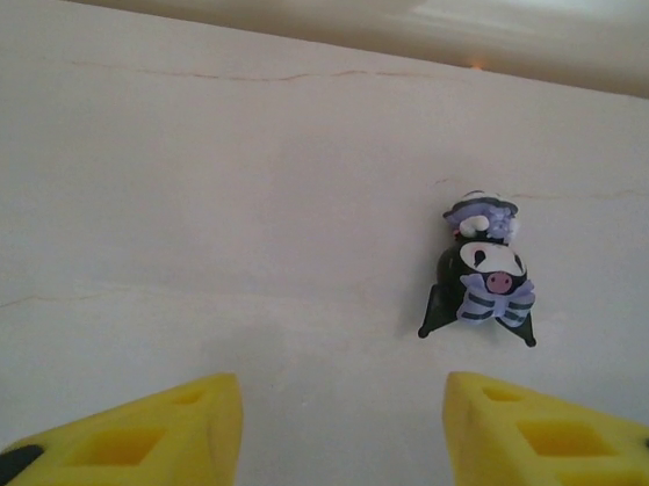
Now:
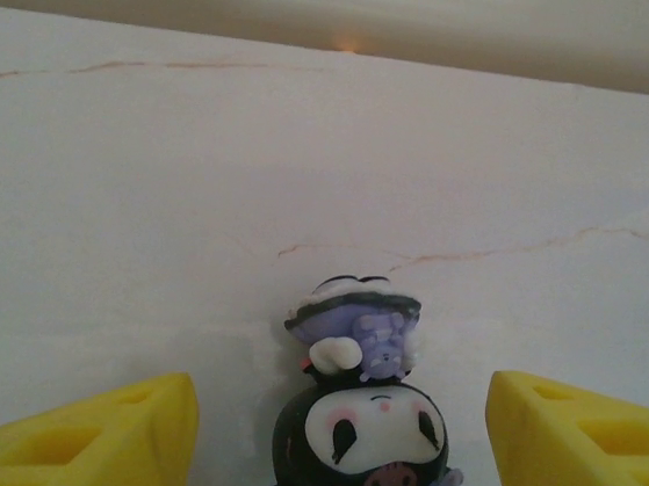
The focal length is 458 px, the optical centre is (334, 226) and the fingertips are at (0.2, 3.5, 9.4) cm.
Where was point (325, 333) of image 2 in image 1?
[469, 215]
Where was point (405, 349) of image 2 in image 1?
[509, 226]
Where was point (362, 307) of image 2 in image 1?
[489, 204]
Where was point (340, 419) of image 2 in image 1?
[479, 250]
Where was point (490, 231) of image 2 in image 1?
[559, 185]
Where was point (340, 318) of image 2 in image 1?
[477, 208]
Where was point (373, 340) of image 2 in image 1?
[494, 218]
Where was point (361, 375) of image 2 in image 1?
[487, 234]
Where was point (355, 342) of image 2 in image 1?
[486, 218]
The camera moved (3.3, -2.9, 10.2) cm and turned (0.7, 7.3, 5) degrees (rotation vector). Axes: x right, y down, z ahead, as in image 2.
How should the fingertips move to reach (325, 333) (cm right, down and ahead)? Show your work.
Same point in image 1: (469, 215)
Lens distortion: small
Corrected for the turn = (469, 215) rotated by (-0.7, -7.3, -5) degrees = (406, 212)
Disparity in y = 212 - 333 = -121 px
Pixels from centre = 212 - 226 = -14 px
Depth = (focal length * move down - pixels from centre * move ahead) / disparity = (458 * (-2.9) - (-14) * 10.2) / (-121) = (-1328.2 - (-142.8)) / (-121) = -1185.4 / (-121) = 9.8 cm
Right of the camera = (x - centre x) * depth / focal length = (325 - 334) * 9.8 / 458 = -0.2 cm
Down from the camera = (y - centre y) * depth / focal length = (333 - 226) * 9.8 / 458 = 2.3 cm
From the fingertips = (right, down, depth) - fingertips = (-0.2, 2.3, 9.8) - (0.2, 3.5, 9.4) = (-0.4, -1.2, 0.4) cm
Between the fingers? maybe
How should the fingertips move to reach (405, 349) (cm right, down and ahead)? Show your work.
Same point in image 1: (509, 226)
Lens distortion: small
Corrected for the turn = (509, 226) rotated by (-0.7, -7.3, -5) degrees = (445, 219)
Disparity in y = 219 - 349 = -130 px
Pixels from centre = 219 - 226 = -7 px
Depth = (focal length * move down - pixels from centre * move ahead) / disparity = (458 * (-2.9) - (-7) * 10.2) / (-130) = (-1328.2 - (-71.4)) / (-130) = -1256.8 / (-130) = 9.7 cm
Right of the camera = (x - centre x) * depth / focal length = (405 - 334) * 9.7 / 458 = 1.5 cm
Down from the camera = (y - centre y) * depth / focal length = (349 - 226) * 9.7 / 458 = 2.6 cm
From the fingertips = (right, down, depth) - fingertips = (1.5, 2.6, 9.7) - (0.2, 3.5, 9.4) = (1.3, -0.9, 0.3) cm
Between the fingers? maybe
